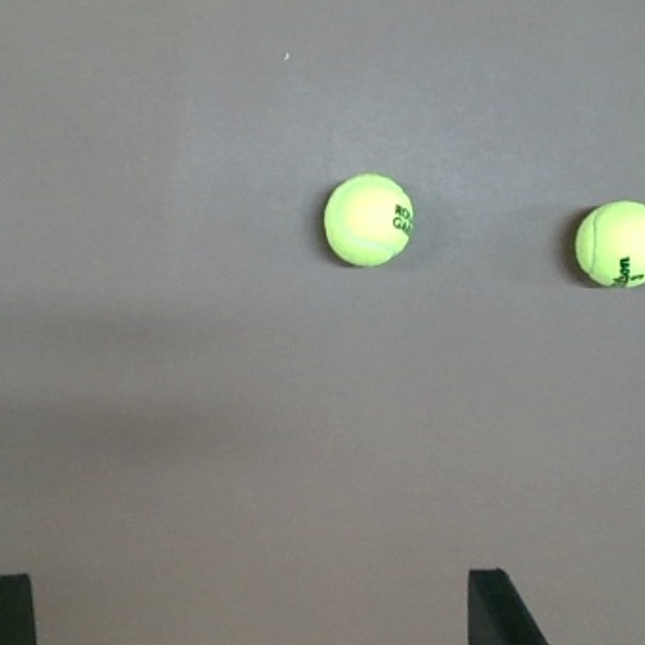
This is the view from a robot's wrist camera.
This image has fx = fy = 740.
If the end effector wanted to touch the yellow-green tennis ball @ <369, 212>, how should it shift along each of its own axes? Tell me briefly. -> You'd move 6.4cm right, 9.1cm up and 38.5cm forward.
